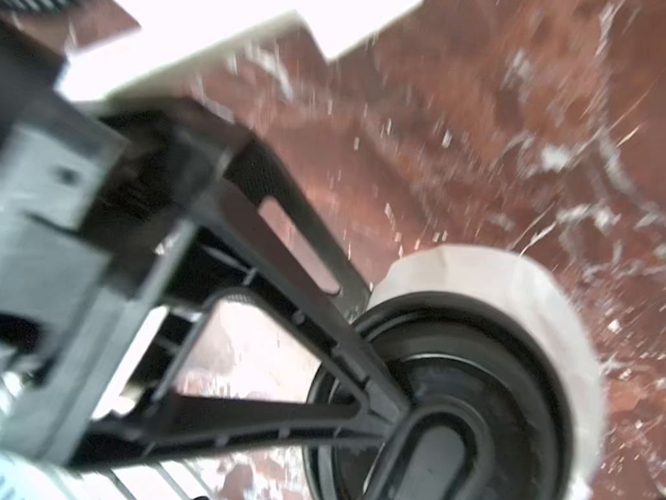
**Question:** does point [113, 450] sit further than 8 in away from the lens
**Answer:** No

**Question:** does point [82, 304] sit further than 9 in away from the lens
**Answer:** No

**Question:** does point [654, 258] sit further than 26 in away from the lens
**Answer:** No

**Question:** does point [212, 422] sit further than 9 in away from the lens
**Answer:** No

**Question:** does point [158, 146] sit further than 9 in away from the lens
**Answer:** No

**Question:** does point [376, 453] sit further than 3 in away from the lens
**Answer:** Yes

